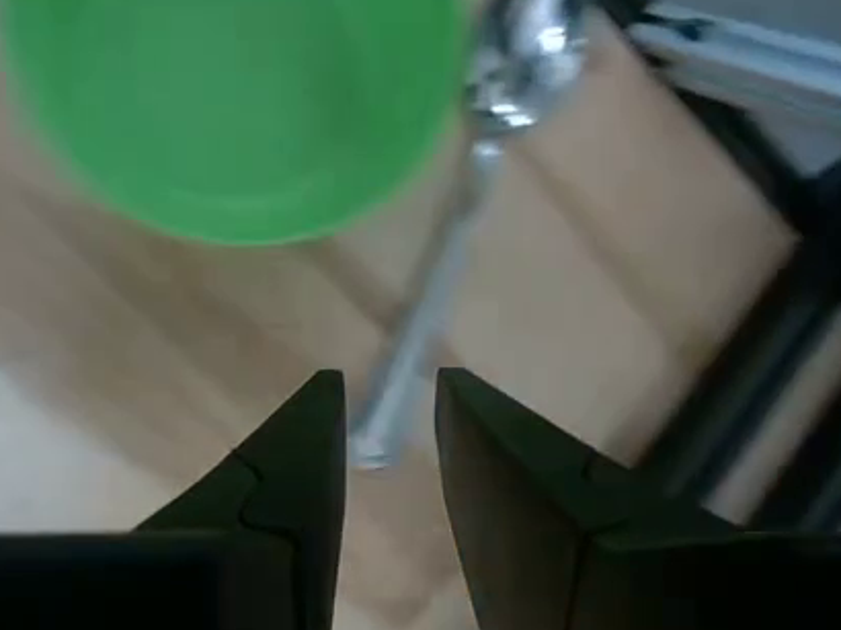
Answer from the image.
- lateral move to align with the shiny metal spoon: 52 millimetres to the right
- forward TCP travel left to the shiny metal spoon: 133 millimetres
